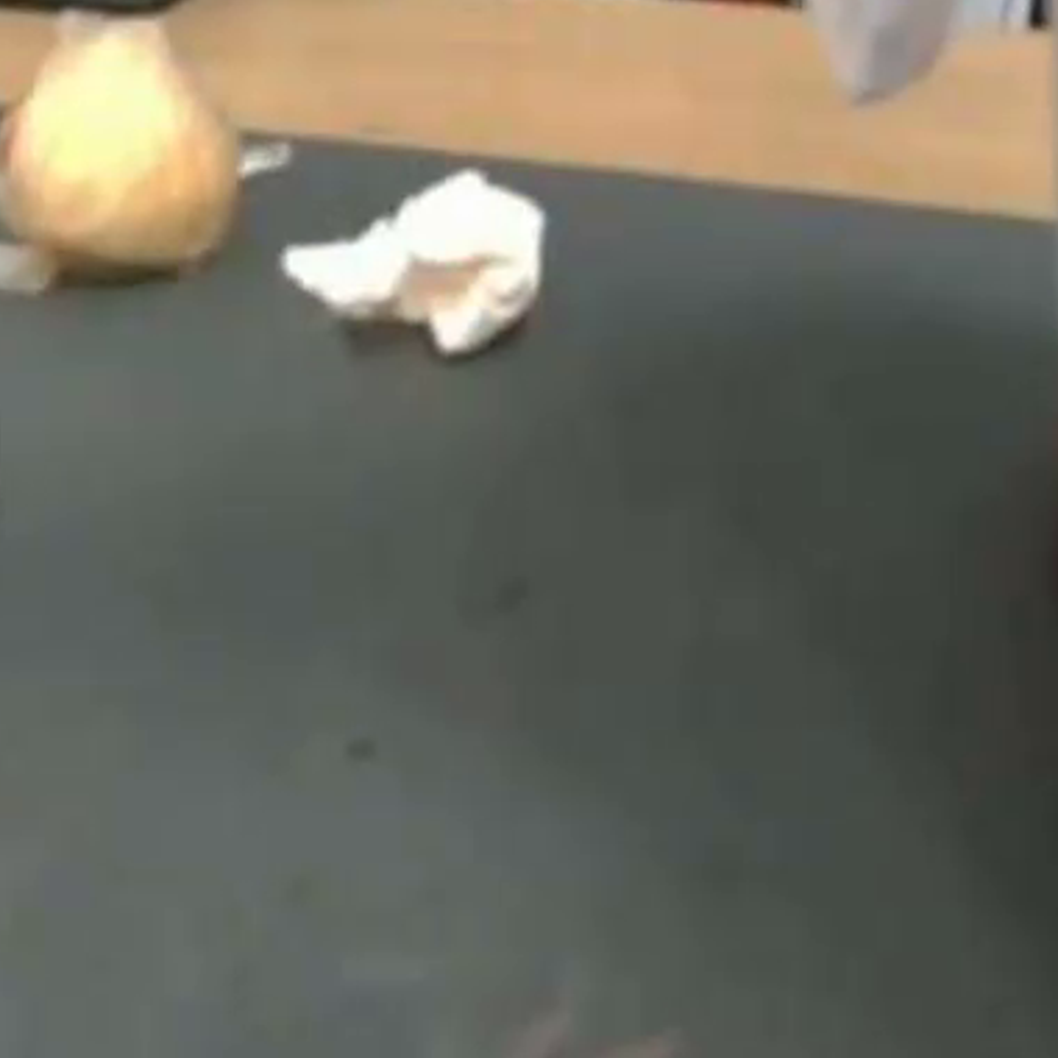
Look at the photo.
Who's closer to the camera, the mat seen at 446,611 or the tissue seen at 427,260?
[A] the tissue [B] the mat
[B] the mat

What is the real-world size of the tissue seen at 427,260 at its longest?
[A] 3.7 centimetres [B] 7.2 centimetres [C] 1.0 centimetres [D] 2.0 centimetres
[B] 7.2 centimetres

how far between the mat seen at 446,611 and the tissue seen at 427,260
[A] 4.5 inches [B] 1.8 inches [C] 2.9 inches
[A] 4.5 inches

